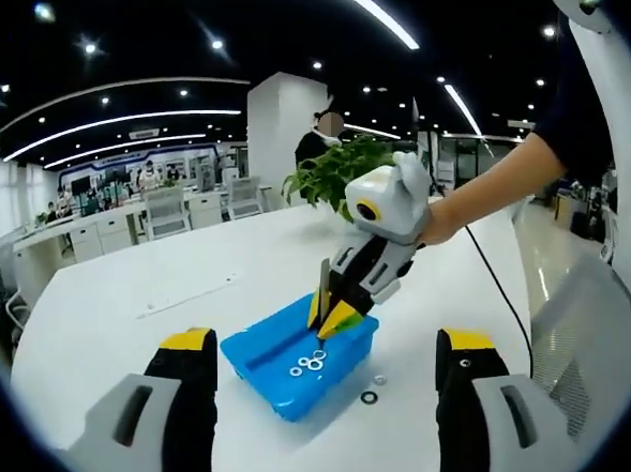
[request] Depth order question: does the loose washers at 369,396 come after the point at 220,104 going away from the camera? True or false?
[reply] false
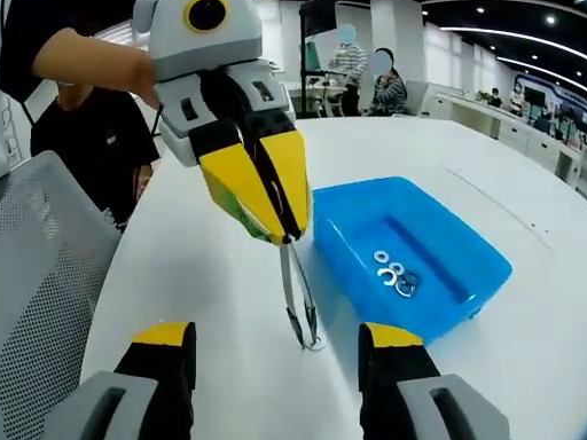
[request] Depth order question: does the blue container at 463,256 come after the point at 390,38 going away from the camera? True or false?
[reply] false
